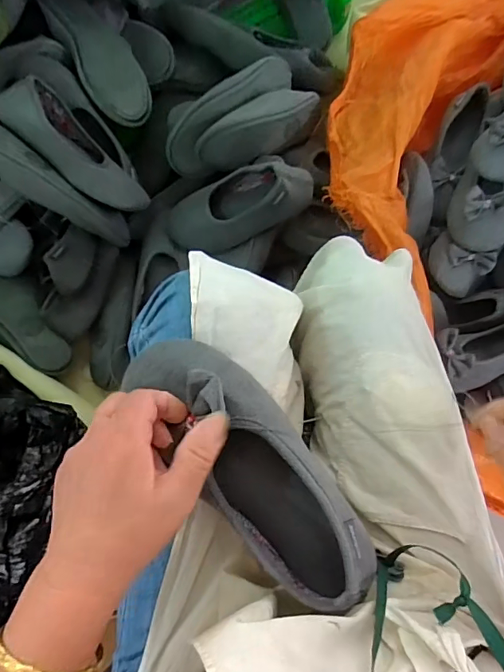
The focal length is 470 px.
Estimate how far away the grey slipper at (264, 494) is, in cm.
34.3
